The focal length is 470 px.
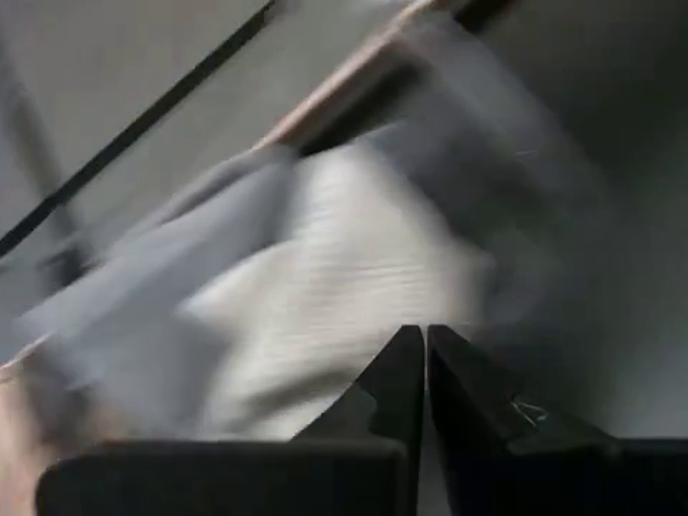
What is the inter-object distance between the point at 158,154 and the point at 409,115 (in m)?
1.39

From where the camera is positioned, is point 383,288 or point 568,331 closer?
point 383,288

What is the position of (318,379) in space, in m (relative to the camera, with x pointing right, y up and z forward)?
(-0.010, -0.048, 0.186)

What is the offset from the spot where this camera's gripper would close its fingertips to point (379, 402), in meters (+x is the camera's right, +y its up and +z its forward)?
(-0.014, -0.001, -0.041)

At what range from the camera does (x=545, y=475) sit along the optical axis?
0.148 ft

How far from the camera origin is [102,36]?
5.740 feet

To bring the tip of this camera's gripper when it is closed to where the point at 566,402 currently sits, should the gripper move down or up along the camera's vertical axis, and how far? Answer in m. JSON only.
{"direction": "down", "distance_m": 0.052}

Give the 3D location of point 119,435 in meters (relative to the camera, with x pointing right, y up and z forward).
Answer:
(-0.131, -0.104, 0.280)

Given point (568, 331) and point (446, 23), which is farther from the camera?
point (446, 23)

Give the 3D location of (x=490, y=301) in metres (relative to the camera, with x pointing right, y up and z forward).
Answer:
(0.078, -0.023, 0.242)

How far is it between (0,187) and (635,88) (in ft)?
6.70

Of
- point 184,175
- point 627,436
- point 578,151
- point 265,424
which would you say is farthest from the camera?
point 184,175

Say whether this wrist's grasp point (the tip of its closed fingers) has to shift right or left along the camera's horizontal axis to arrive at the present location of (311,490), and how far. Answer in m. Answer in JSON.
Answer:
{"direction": "left", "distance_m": 0.022}

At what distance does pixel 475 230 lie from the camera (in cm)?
25.6

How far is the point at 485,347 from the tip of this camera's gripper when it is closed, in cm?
14.9

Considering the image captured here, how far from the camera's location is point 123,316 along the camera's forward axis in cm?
23.5

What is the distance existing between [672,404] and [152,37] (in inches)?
73.08

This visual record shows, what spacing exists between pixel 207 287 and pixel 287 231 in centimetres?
4.7

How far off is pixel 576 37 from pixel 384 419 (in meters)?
0.29

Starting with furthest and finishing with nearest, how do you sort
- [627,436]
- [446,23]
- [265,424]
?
1. [446,23]
2. [627,436]
3. [265,424]

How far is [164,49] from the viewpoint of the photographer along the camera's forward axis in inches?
63.82

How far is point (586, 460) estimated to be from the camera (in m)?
0.04

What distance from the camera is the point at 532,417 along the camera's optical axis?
61 mm

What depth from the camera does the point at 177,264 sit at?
232mm

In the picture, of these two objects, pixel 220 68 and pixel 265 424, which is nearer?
pixel 265 424

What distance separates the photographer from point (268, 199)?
9.08 inches

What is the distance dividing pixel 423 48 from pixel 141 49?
1.67 metres
